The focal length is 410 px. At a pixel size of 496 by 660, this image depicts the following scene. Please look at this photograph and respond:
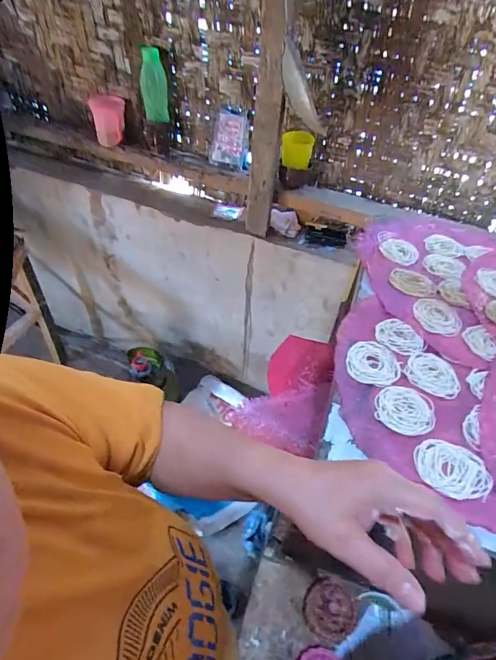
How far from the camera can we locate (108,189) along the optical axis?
1213 millimetres

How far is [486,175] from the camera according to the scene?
37.24 inches

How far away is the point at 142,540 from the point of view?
28.2 centimetres

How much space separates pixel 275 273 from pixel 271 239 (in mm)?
104

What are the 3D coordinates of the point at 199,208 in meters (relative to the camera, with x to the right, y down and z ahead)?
(-0.143, -0.357, 1.199)

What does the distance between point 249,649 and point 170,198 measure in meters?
1.09

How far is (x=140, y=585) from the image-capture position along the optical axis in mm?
268

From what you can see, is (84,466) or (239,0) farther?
(239,0)

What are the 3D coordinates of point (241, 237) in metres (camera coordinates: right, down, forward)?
(-0.017, -0.253, 1.113)

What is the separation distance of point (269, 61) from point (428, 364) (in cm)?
72.5

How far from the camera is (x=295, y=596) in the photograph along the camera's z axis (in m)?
0.56

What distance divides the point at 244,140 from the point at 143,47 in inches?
12.94

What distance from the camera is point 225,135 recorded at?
1.08m

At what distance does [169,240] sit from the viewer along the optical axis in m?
1.24

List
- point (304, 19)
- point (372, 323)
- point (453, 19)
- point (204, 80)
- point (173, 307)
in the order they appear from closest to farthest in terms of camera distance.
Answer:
point (372, 323) → point (453, 19) → point (304, 19) → point (204, 80) → point (173, 307)

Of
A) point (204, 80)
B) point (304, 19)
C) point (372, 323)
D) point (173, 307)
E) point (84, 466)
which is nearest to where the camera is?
point (84, 466)

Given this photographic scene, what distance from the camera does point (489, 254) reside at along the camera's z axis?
728mm

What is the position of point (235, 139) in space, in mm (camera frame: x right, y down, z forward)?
(-33, -498, 1065)

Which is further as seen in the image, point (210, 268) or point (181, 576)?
point (210, 268)

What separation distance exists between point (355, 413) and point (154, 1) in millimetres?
1028

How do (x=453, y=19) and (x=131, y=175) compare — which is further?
(x=131, y=175)

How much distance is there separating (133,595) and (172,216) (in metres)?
1.05

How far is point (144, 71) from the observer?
1.04 m
